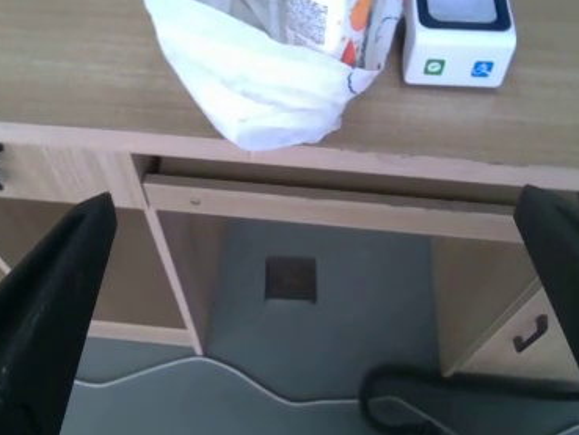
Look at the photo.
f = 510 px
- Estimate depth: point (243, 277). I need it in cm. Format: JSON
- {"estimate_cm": 119.1}
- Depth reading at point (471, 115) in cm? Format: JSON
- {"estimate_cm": 50.8}
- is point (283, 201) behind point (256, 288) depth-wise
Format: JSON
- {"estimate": false}
